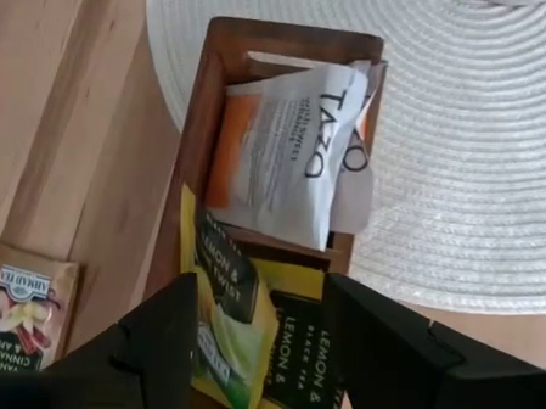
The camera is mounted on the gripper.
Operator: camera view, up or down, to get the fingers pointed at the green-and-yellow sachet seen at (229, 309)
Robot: Down.
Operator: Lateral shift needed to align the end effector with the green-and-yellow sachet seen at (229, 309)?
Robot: Left 11 millimetres.
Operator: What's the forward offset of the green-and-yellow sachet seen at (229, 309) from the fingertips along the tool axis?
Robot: ~29 millimetres.
